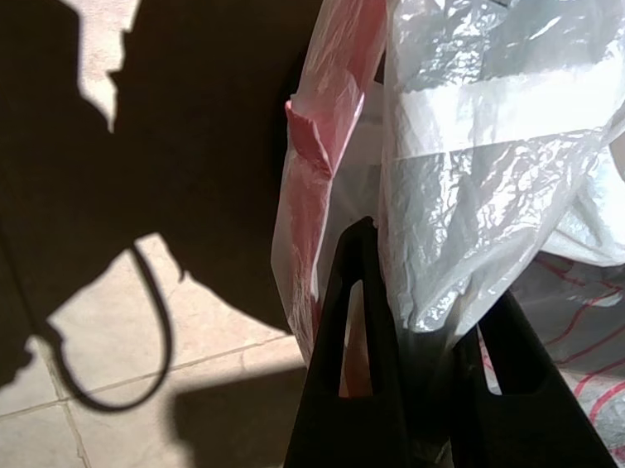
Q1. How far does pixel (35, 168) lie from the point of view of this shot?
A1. 330 mm.

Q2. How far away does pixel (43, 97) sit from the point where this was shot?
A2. 325 mm.

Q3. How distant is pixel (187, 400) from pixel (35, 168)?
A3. 180 mm.

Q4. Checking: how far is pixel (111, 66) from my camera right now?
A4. 330 mm.

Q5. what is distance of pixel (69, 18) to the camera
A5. 321 mm.

